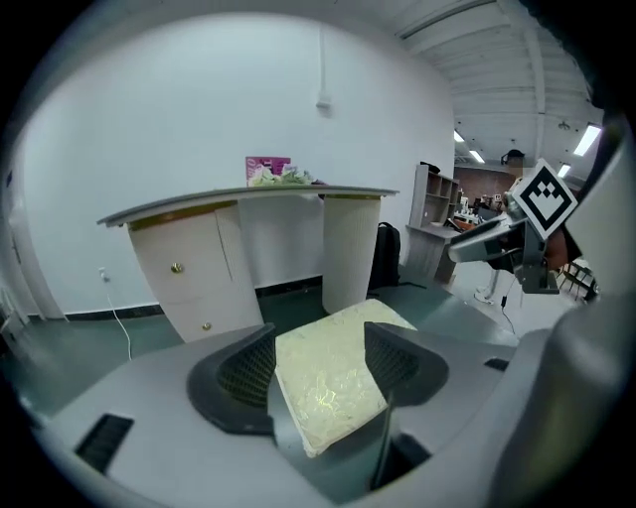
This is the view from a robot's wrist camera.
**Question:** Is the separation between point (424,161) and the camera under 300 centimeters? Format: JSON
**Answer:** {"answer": true}

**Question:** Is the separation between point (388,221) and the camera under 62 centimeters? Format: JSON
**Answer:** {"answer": false}

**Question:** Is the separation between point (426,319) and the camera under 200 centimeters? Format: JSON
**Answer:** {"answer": true}

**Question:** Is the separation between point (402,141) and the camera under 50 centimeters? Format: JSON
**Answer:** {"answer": false}

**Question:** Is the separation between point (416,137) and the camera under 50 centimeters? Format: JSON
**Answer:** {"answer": false}

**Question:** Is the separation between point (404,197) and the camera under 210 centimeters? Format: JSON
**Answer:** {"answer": true}

